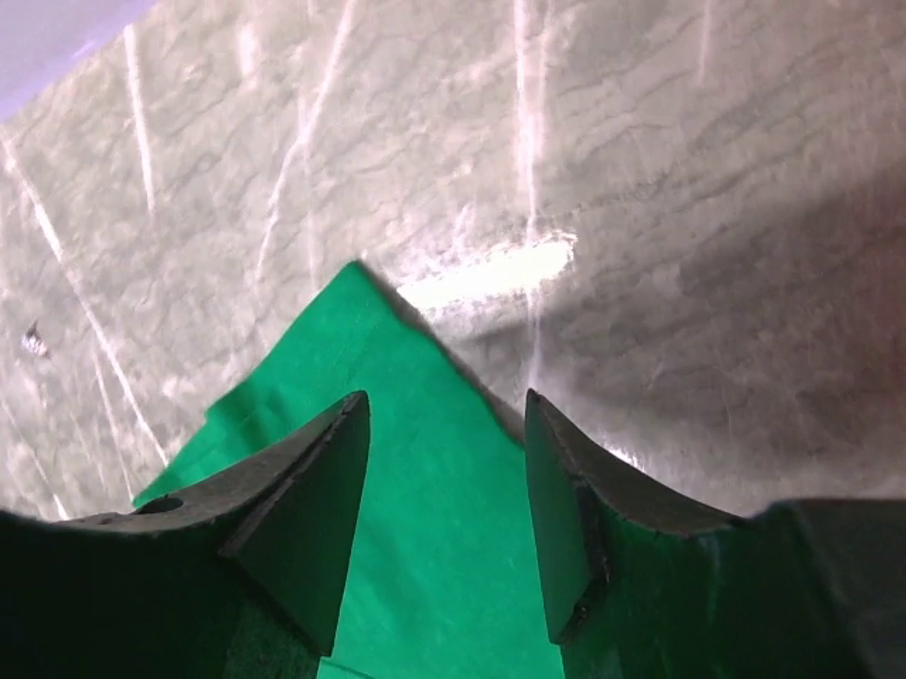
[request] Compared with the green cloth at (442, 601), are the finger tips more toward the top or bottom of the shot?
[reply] The finger tips are closer to the top edge than the green cloth at (442, 601).
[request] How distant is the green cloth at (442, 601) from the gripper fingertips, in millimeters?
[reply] The green cloth at (442, 601) is 87 mm away.
